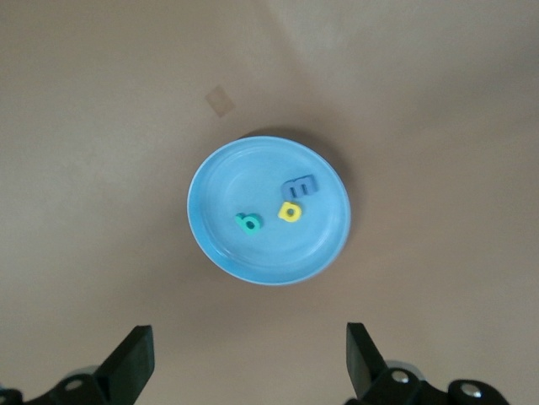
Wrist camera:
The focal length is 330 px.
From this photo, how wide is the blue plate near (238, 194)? Maybe 19.7 cm.
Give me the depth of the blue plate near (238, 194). Looks like 41.1 cm.
